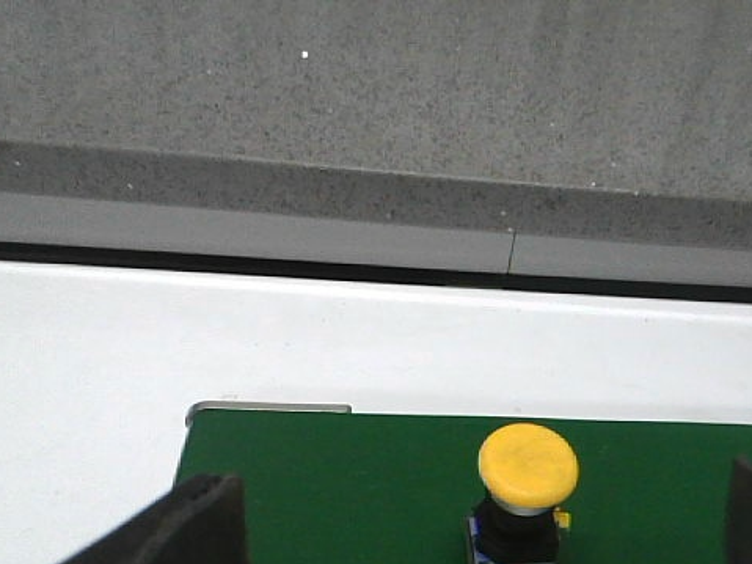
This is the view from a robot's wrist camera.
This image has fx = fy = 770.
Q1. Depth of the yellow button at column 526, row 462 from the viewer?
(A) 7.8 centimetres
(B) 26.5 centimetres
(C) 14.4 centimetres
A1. (B) 26.5 centimetres

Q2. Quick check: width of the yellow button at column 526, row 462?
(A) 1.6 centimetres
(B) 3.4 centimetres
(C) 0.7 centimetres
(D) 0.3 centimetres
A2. (B) 3.4 centimetres

